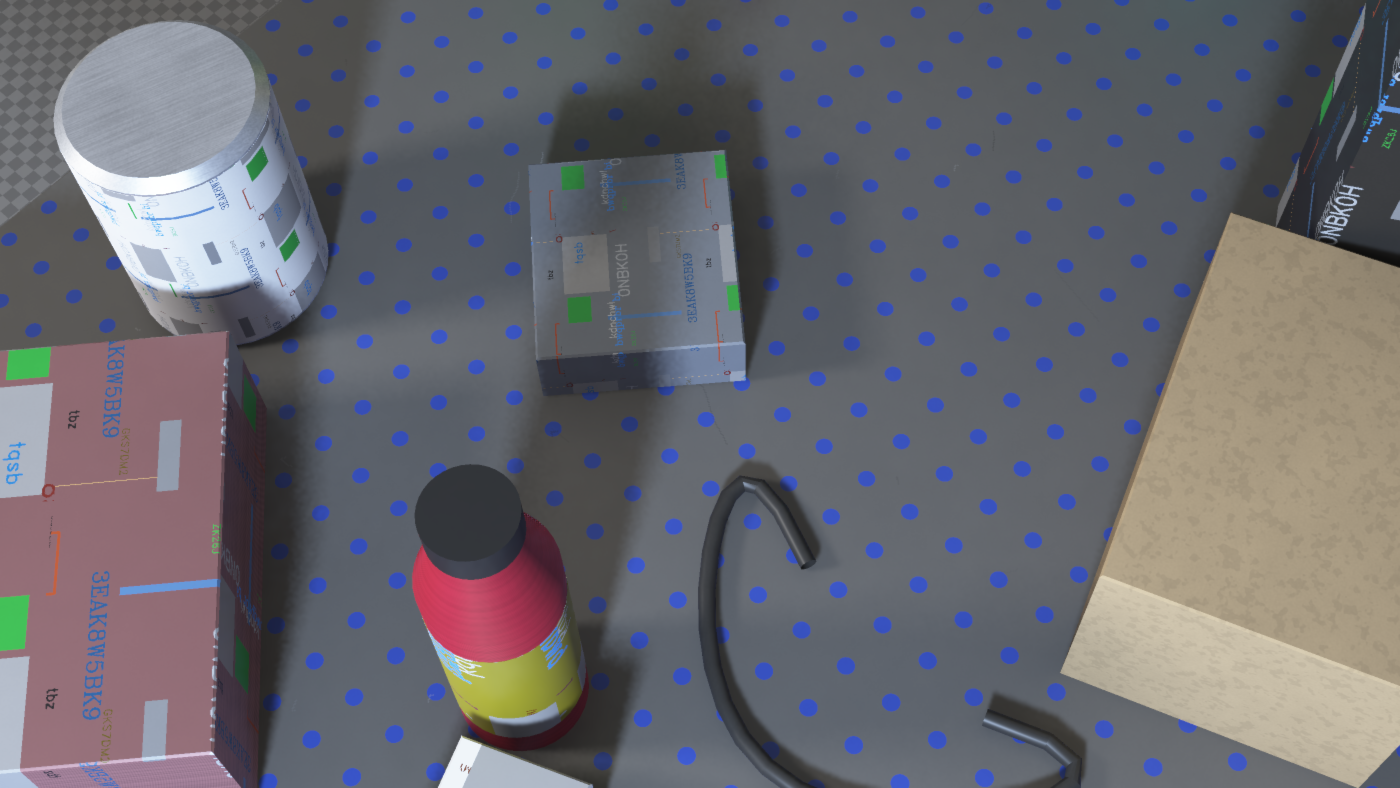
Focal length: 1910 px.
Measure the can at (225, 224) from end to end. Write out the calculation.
Physical span: about 12.5 cm
Edge pixels: (121, 33), (282, 328)
Apparent span = sqrt((282 - 121)^2 + (328 - 33)^2) = 336 px
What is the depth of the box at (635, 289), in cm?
75.2
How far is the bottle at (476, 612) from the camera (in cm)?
56.3
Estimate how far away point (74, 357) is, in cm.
66.0
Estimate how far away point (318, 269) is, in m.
0.729
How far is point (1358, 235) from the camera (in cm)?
63.6
